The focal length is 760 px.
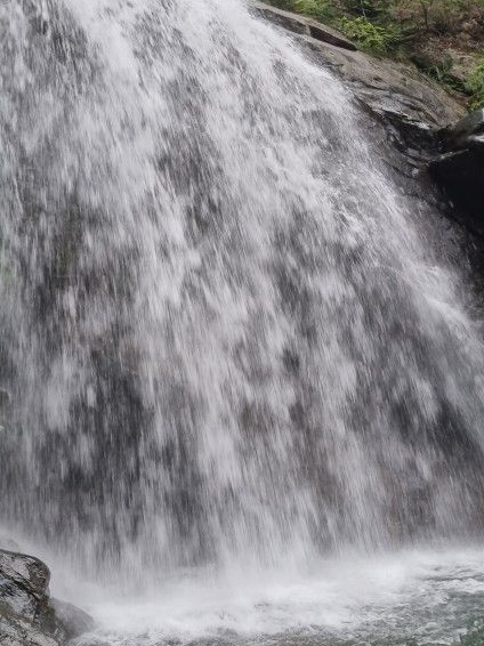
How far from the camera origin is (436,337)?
9.61 metres

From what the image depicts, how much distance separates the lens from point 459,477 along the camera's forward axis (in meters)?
8.86

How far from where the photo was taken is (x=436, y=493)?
28.2 feet

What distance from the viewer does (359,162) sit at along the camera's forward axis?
11.1m

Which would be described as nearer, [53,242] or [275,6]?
[53,242]

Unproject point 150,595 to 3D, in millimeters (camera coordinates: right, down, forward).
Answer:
(-745, 2191, 6413)

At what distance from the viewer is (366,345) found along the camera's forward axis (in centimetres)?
921

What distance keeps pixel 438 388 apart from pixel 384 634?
4542mm

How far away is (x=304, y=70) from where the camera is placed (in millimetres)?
11953

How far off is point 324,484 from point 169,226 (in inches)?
132

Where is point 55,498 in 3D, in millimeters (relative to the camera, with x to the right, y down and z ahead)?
(-1684, 1568, 7063)

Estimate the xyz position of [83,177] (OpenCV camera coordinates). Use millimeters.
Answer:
(-1809, -1668, 8637)

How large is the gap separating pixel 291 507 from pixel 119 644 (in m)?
2.86

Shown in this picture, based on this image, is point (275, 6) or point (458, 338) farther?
point (275, 6)

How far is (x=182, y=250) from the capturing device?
28.8ft

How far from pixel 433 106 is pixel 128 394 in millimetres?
7970

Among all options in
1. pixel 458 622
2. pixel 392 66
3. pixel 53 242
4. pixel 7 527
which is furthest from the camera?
pixel 392 66

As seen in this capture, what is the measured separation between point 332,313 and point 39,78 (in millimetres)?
4534

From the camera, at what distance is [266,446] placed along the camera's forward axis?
795 cm

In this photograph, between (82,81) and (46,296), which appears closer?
(46,296)

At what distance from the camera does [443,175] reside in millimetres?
11105

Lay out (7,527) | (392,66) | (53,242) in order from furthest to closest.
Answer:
(392,66) → (53,242) → (7,527)

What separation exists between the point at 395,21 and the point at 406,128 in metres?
4.46
